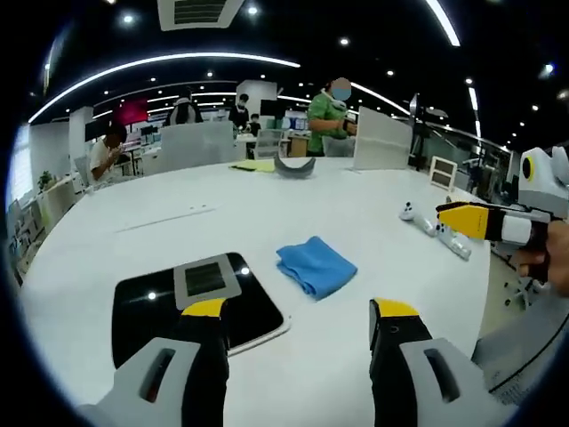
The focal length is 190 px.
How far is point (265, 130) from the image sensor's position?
2.83 metres

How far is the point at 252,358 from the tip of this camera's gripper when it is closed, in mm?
102

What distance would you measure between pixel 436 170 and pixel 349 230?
1.00 m

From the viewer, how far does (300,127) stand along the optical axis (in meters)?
5.33

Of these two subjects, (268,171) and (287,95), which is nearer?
(268,171)

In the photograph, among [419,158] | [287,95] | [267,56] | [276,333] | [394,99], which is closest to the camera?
[276,333]

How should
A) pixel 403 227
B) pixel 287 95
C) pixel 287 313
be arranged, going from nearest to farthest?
pixel 287 313 → pixel 403 227 → pixel 287 95

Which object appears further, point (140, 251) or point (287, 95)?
point (287, 95)

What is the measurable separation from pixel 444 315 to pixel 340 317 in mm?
164

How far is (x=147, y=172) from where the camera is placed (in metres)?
1.98

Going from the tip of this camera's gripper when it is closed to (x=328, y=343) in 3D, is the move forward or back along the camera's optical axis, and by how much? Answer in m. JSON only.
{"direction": "forward", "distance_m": 0.045}

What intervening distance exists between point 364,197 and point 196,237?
51.0 centimetres

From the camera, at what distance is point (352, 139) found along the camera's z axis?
4.982 ft

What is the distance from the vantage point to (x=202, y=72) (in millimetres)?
3407

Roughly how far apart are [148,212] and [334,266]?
0.50 meters

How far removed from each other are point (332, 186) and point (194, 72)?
5259mm

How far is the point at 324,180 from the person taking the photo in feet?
2.42

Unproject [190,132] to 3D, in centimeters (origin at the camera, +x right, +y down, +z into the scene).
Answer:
(-59.1, -47.9, 86.7)

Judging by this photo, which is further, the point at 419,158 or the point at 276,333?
the point at 419,158

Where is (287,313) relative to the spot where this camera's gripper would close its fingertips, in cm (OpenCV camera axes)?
(-0.7, 6.1, 7.6)

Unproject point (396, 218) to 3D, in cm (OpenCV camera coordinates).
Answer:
(27.9, 0.1, 46.6)

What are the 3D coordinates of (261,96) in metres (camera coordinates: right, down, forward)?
(-1.054, -3.806, 4.971)

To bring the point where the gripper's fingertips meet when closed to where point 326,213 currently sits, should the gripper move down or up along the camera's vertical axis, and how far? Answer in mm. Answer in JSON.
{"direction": "up", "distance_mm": 62}

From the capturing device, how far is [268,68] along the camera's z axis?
3844 mm

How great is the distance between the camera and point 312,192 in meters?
0.59

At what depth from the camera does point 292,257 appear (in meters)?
0.28

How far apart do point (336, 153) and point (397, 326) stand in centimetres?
153.1
